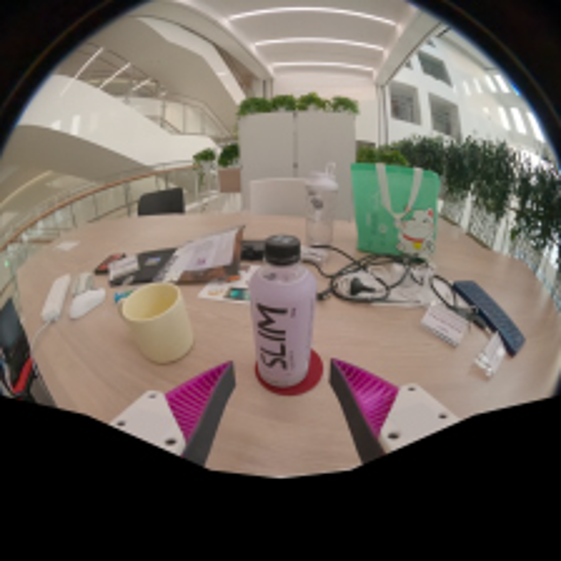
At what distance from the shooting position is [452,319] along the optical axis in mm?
311

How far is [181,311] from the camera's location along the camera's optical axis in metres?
0.27

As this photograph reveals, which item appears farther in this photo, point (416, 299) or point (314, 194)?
point (314, 194)

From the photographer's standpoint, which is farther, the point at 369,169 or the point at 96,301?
the point at 369,169

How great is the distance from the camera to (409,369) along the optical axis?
0.25 metres

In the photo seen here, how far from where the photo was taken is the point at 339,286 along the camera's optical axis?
43.8cm

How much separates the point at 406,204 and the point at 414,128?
6566 millimetres

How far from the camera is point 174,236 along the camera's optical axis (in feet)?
2.46

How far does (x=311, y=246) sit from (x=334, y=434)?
499 mm

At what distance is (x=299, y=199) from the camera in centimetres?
100.9

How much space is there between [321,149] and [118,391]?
3.03m

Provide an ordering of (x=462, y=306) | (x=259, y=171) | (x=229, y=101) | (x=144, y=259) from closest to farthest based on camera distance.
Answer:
(x=462, y=306), (x=144, y=259), (x=259, y=171), (x=229, y=101)

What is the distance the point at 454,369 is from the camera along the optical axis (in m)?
0.23

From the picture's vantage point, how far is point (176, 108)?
3635 millimetres

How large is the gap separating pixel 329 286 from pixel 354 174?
336 mm

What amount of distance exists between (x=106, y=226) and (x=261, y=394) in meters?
1.55

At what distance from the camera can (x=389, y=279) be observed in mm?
458

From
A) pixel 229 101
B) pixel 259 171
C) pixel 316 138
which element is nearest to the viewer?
pixel 316 138

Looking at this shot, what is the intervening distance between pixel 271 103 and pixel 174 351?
10.724ft

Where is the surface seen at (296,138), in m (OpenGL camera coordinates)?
(0.197, 1.857, -2.463)

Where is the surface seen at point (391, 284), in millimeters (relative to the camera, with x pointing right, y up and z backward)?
(241, -11, -438)

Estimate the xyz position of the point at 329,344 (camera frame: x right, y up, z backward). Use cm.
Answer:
(7.0, -9.6, -30.8)

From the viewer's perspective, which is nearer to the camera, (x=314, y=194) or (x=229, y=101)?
(x=314, y=194)
